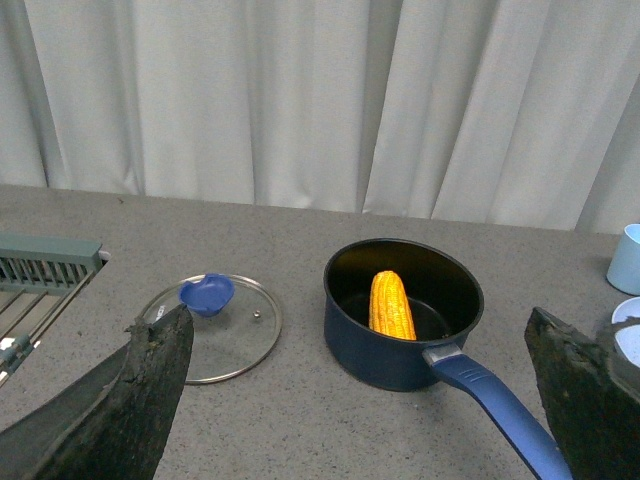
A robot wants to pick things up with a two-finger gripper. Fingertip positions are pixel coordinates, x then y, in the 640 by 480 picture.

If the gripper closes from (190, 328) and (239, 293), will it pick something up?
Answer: Yes

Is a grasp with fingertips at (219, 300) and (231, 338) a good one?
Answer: No

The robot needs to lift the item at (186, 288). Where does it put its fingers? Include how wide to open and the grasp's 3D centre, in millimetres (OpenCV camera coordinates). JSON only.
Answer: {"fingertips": [[173, 312], [244, 301]], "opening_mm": 81, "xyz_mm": [-129, 72, 468]}

